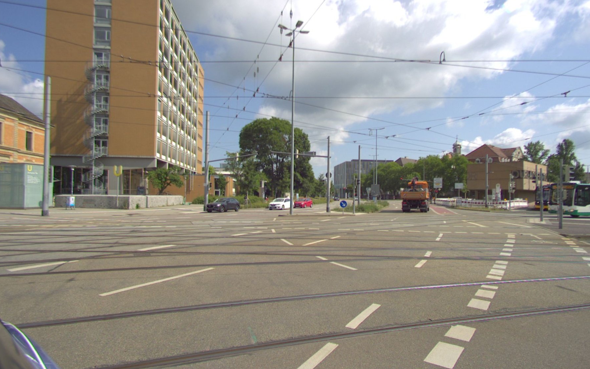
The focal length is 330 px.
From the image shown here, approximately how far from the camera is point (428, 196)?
35.5 m

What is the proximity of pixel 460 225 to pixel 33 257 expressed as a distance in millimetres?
21021

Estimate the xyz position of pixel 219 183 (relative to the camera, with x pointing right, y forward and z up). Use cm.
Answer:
(-1284, 5607, 13)

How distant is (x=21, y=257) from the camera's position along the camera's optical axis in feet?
28.5

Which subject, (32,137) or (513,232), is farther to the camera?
(32,137)

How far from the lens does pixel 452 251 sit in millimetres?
10069

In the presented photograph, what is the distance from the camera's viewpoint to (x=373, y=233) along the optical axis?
1545 cm

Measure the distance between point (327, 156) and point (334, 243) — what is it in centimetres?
2094

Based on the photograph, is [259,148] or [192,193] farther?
[259,148]

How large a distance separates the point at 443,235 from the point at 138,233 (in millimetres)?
13580

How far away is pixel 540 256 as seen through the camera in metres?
9.56

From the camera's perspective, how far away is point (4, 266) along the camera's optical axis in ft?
24.6

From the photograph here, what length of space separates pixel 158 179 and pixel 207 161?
73.8 ft

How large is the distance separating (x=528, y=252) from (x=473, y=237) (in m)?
3.96

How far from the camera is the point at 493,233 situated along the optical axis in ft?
51.5

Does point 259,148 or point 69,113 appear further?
point 259,148

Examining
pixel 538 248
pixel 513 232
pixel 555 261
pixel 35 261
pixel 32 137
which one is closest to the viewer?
pixel 35 261

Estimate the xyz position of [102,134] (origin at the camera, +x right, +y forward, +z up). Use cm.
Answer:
(-3146, 5372, 783)

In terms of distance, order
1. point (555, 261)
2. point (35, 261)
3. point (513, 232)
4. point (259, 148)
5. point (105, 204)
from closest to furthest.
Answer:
point (35, 261)
point (555, 261)
point (513, 232)
point (105, 204)
point (259, 148)

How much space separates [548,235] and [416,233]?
5.70 metres

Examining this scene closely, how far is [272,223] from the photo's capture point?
2073 cm

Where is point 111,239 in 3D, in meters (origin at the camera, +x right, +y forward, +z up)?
(-6.82, 12.22, -2.00)

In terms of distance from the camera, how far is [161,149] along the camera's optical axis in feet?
199
